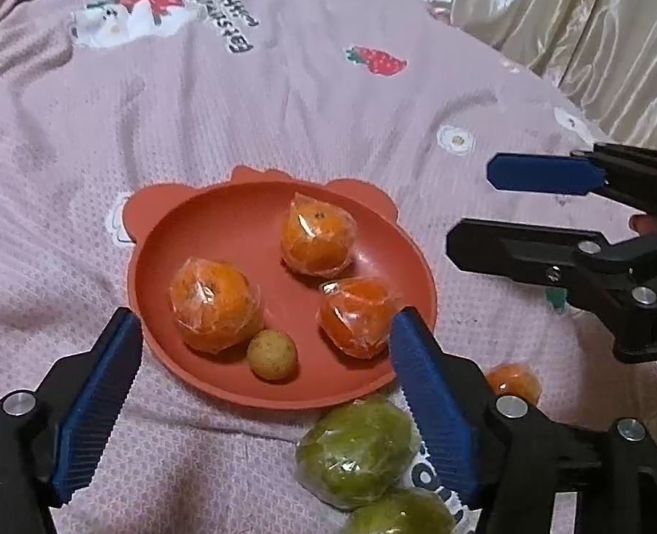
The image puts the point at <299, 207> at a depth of 23.4 cm.
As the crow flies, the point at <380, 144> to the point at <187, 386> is 22.4 cm.
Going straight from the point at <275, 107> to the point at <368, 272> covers 15.2 cm.
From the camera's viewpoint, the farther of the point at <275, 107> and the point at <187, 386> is the point at <275, 107>.
